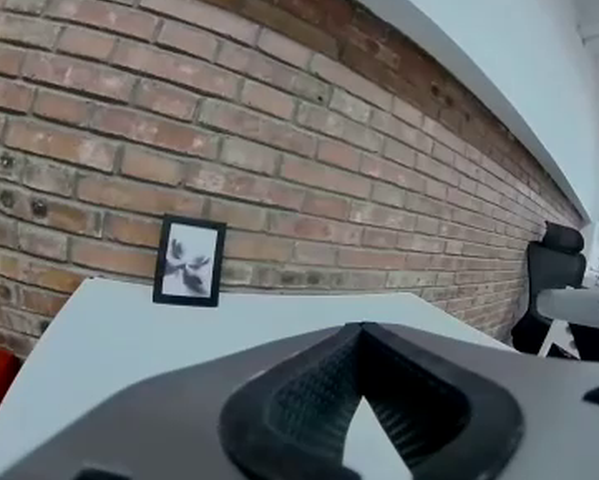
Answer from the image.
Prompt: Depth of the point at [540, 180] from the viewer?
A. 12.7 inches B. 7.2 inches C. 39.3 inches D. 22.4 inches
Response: C.

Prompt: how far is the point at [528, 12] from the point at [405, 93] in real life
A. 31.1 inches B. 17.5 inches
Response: A.

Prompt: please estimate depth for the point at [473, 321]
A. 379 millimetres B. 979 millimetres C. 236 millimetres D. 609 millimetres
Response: B.

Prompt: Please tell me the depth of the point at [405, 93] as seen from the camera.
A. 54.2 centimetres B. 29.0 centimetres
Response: A.

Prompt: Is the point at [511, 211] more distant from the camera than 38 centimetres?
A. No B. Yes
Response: B.

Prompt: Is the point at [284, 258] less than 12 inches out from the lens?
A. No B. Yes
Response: A.

